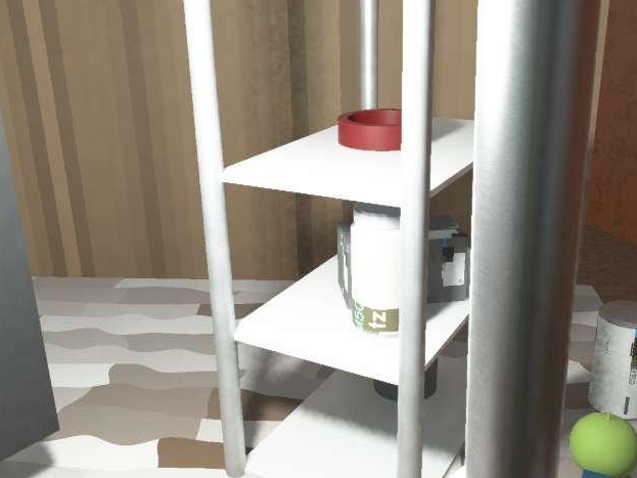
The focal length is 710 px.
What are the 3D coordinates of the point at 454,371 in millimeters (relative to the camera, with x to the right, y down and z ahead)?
(172, 167, 894)

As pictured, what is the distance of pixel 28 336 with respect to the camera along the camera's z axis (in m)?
0.640

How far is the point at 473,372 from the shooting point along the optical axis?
1.215 feet

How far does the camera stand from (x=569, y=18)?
0.287 metres

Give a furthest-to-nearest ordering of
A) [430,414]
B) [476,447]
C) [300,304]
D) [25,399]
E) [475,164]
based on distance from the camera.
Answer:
[430,414], [300,304], [25,399], [476,447], [475,164]

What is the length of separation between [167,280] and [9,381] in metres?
0.571

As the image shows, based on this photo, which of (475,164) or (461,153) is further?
(461,153)

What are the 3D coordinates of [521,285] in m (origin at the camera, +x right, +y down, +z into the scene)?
(0.096, 0.022, 0.332)

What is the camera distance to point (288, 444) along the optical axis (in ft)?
2.502

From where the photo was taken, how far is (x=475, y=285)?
352mm

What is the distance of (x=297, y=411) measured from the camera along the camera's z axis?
82.0cm

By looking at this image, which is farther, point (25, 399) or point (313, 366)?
point (313, 366)

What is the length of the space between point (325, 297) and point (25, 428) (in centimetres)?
31.5

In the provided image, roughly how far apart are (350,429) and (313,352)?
191 mm

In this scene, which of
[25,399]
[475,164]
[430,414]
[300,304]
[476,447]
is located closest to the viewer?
[475,164]

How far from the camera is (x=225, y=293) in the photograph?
652mm

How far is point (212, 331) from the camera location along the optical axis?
3.368ft

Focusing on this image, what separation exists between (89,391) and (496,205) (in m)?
0.701

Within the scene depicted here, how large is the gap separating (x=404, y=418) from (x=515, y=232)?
0.303 meters

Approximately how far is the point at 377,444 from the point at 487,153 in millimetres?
508

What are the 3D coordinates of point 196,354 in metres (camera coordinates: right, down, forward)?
(-0.166, 0.158, 0.963)

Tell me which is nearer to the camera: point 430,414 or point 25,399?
point 25,399

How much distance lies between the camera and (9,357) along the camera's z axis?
0.630 metres
